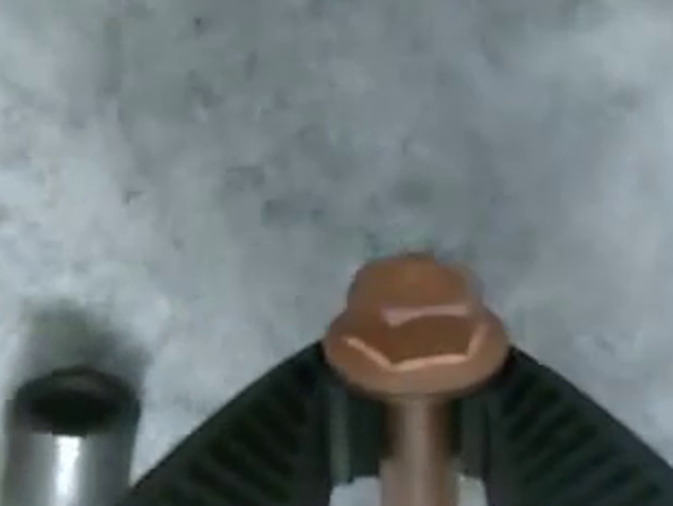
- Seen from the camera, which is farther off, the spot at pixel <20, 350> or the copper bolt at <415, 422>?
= spot at pixel <20, 350>
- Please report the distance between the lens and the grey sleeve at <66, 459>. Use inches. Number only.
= 5.6
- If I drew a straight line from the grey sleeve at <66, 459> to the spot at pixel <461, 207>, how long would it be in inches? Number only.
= 2.5
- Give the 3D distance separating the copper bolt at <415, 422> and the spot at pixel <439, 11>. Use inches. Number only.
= 2.1
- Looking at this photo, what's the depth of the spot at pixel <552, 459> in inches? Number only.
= 3.9
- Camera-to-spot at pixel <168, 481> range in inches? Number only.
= 3.9
